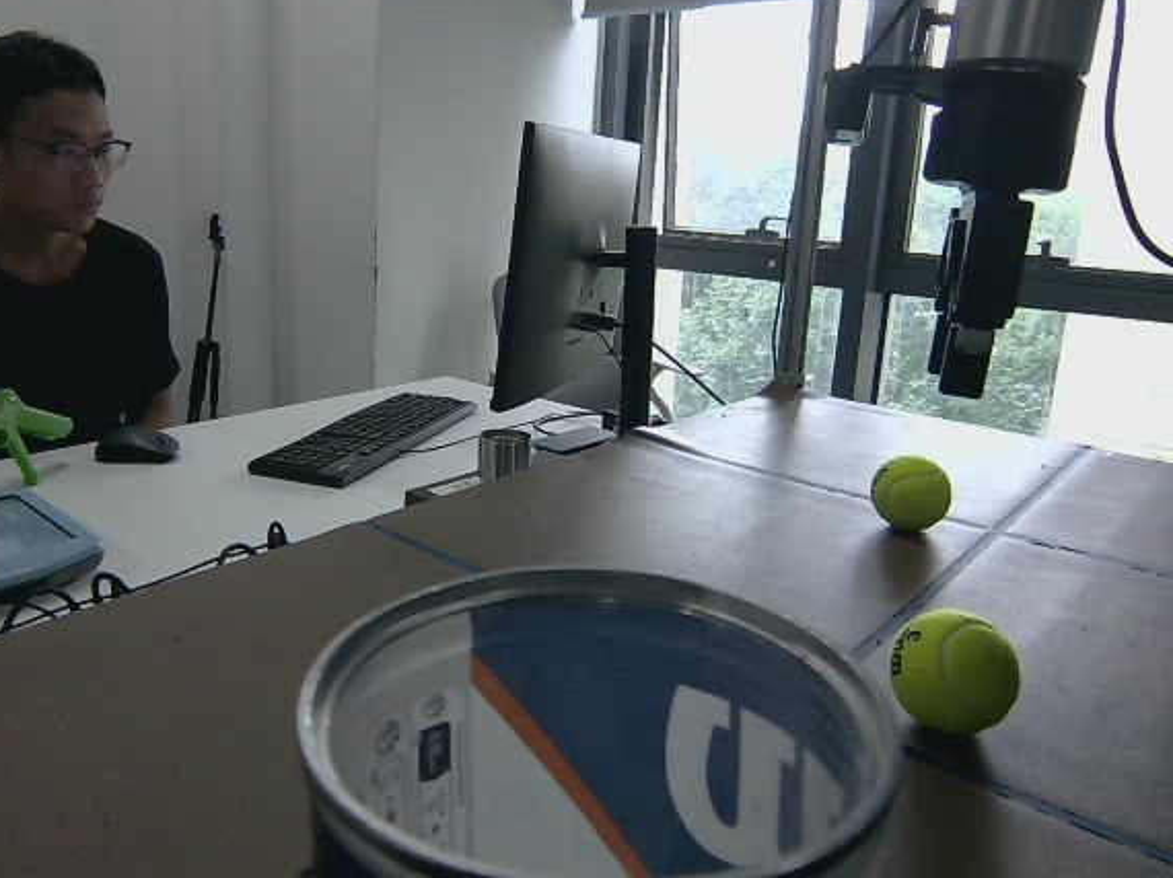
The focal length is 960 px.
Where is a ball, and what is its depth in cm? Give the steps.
Position in the image: (955, 677)
Edges: (955, 609), (955, 733)
Apparent size = 733 − 609 = 124 px
True size ≈ 6.6 cm
Distance = focal length × true size / apparent size = 960 × 6.6 / 124 = 51.1 cm
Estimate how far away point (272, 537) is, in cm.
83.8
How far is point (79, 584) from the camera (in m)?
0.905
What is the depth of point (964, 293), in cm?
43.8
